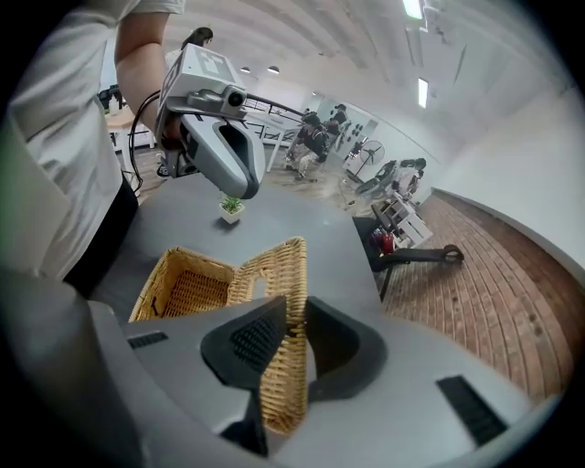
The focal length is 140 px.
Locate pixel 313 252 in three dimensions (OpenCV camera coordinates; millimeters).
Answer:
(49, 68, 437)

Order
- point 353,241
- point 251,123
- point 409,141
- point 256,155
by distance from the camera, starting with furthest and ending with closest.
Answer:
point 409,141
point 251,123
point 353,241
point 256,155

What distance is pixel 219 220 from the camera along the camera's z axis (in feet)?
1.187

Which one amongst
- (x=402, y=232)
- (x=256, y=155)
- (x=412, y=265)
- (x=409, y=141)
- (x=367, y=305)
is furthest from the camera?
(x=409, y=141)

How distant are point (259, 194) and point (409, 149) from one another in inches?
203.09

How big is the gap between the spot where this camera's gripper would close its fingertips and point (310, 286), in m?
0.266

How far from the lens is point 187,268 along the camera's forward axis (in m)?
0.229

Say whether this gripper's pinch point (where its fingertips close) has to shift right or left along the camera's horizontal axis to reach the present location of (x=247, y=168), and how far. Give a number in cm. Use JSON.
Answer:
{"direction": "left", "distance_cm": 4.2}

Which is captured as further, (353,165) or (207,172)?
(353,165)

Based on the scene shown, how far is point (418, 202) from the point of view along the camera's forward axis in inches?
139.86

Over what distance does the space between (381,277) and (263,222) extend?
196.2cm

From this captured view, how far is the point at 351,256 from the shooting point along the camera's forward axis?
50.4cm

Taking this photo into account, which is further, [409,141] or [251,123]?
[409,141]

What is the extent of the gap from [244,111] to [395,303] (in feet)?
5.481

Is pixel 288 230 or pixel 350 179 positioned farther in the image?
pixel 350 179

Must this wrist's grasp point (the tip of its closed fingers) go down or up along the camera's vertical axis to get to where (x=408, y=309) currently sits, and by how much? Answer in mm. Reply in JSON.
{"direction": "down", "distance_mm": 600}

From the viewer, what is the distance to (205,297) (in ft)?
0.740

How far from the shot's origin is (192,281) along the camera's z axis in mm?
231

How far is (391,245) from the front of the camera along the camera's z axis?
1.250m

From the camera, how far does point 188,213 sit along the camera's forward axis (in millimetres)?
328

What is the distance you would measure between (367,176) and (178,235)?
512.7 centimetres

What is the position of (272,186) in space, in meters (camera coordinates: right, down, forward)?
(-0.113, -0.195, 0.583)

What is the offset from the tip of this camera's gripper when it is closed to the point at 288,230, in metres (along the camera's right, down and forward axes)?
(-0.027, -0.055, 0.347)

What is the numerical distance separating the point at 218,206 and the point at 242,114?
0.313 metres

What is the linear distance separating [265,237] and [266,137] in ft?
12.849

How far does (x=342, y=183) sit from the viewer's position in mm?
3626

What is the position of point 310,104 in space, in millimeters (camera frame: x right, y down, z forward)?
(431, -4691, 4032)
